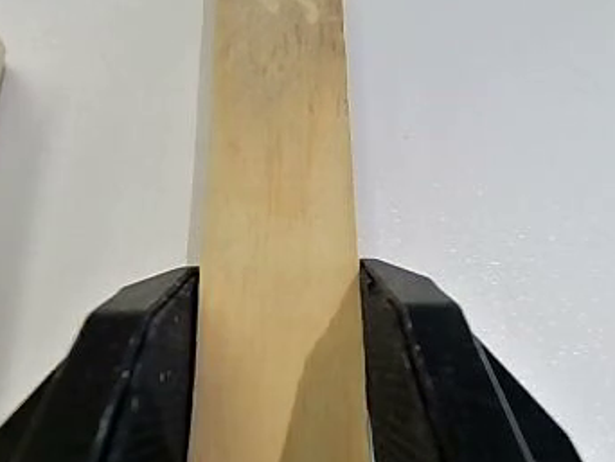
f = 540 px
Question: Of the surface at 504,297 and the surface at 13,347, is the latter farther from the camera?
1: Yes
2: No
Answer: 2

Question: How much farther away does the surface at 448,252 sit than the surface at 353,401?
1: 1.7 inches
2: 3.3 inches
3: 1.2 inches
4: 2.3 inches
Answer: 3

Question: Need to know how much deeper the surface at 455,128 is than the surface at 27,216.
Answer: 0.9 inches.

